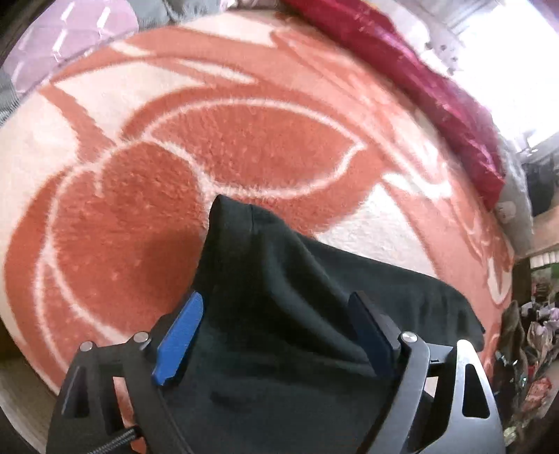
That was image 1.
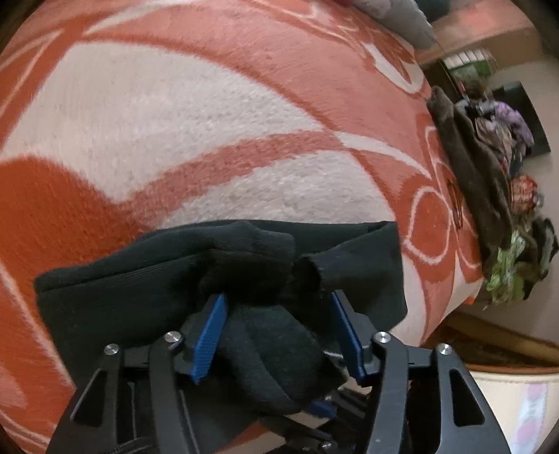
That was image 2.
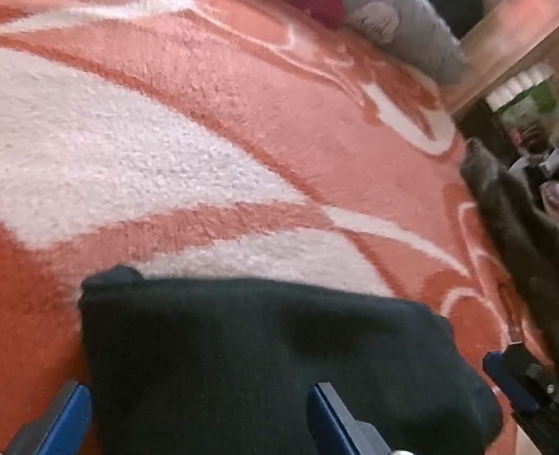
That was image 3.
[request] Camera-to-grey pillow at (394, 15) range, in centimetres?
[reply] 91.2 centimeters.
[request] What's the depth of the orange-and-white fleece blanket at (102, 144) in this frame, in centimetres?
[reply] 24.2 centimeters.
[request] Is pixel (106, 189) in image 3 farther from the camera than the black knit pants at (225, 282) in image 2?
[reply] Yes.
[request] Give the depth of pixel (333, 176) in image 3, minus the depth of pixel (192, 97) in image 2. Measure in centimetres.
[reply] 21.7 centimeters.
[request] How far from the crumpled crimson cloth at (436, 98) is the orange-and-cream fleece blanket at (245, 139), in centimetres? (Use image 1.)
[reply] 75.9 centimeters.
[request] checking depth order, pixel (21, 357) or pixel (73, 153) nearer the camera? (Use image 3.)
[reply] Pixel (21, 357).
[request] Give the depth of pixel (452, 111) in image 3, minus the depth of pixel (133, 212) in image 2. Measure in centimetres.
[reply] 183.5 centimeters.
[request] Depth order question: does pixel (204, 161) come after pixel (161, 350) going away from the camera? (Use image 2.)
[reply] Yes.
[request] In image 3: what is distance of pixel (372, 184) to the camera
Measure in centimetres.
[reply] 44.6 centimeters.
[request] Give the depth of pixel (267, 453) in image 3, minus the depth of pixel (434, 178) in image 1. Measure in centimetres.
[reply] -28.7 centimeters.
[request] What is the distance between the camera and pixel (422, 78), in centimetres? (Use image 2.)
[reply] 61.9 centimeters.
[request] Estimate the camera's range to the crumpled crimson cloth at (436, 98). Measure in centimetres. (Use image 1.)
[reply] 49.4 centimeters.
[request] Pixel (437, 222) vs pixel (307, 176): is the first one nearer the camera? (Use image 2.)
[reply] No.
